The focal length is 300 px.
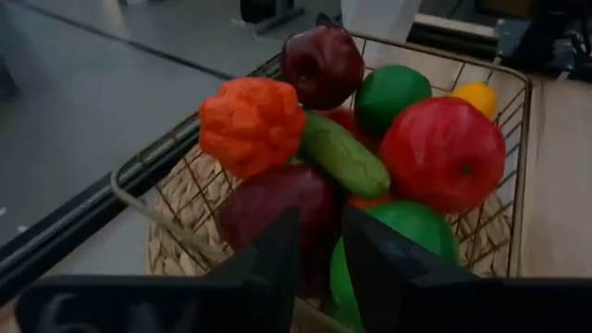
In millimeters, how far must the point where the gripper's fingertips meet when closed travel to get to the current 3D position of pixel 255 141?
107

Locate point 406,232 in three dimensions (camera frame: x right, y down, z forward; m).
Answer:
(0.061, 0.036, 0.169)

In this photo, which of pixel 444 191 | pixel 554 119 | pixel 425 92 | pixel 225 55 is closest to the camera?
pixel 444 191

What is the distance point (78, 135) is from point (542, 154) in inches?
86.84

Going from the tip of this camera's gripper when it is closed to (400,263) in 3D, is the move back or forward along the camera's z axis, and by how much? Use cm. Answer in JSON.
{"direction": "back", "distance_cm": 4.4}

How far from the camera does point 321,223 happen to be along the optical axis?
20.5 centimetres

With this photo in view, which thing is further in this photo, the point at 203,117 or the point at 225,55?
the point at 225,55

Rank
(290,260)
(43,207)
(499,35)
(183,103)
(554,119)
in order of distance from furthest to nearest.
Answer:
1. (183,103)
2. (43,207)
3. (499,35)
4. (554,119)
5. (290,260)

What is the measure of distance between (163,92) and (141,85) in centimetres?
20.5

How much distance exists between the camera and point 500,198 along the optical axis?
0.34m

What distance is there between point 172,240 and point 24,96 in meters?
2.63

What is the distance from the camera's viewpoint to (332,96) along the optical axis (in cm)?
27.1

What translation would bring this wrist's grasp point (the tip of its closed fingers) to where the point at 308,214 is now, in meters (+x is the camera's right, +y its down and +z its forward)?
(-0.003, 0.011, 0.089)

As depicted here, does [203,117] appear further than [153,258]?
No

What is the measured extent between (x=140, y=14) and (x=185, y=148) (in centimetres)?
356.2

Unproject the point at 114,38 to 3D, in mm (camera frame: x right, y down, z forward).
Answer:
(-1725, -1228, 2778)

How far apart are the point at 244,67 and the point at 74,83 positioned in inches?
50.25

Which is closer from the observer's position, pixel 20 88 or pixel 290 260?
pixel 290 260

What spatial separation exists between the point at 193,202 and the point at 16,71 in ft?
9.83

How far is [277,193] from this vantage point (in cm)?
20.1

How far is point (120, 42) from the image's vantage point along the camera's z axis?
2.72m

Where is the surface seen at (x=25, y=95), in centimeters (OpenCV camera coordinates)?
(-194.2, -52.4, 210.9)

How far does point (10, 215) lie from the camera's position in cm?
141.7

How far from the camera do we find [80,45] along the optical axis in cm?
266.0

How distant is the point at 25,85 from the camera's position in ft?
7.19

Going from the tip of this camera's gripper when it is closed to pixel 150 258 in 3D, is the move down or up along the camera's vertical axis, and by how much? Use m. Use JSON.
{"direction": "down", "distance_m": 0.065}

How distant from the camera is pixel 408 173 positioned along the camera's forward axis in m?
0.19
